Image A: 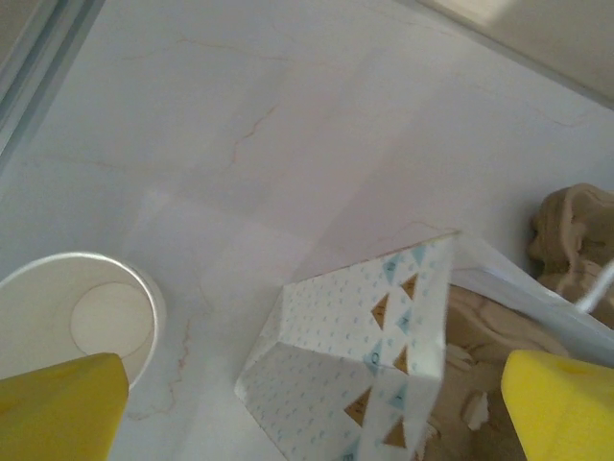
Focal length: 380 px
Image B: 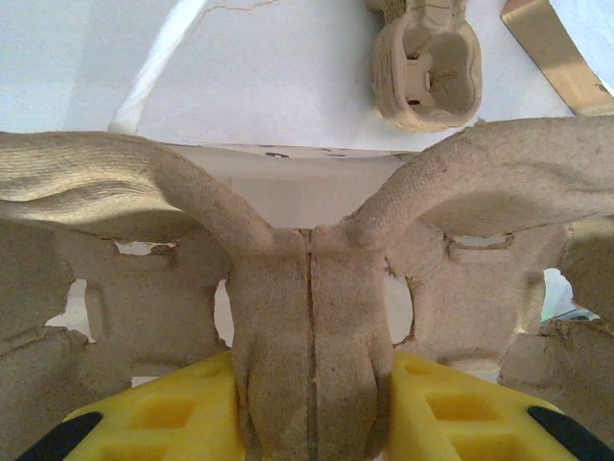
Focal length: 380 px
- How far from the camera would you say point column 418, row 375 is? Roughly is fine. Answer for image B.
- 8 cm
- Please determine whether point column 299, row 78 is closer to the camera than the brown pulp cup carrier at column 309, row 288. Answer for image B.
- no
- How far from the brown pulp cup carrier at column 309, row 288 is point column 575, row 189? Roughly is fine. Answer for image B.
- 6 cm
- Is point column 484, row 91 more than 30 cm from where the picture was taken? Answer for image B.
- yes
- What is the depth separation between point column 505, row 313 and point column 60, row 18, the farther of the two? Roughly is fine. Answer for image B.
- 19 cm
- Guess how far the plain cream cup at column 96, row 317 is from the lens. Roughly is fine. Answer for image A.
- 30 cm
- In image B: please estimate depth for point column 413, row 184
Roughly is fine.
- 7 cm
